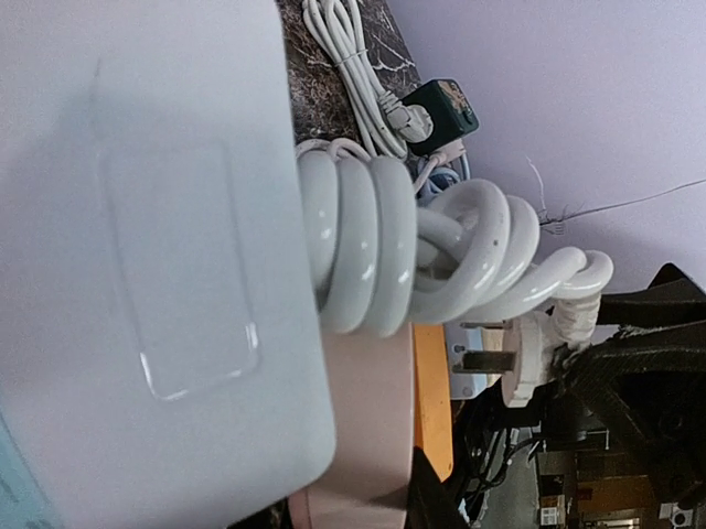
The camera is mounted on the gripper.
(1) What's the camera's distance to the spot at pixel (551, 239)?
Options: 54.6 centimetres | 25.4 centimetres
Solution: 54.6 centimetres
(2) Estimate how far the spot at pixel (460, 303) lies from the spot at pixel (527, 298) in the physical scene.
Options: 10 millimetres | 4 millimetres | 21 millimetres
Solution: 21 millimetres
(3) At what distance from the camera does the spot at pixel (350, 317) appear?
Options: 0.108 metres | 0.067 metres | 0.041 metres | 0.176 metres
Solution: 0.067 metres
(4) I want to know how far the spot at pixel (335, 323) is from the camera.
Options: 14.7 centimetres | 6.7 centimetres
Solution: 6.7 centimetres
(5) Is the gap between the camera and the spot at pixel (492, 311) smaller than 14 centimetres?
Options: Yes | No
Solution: Yes
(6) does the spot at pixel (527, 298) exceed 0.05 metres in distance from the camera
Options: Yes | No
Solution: Yes
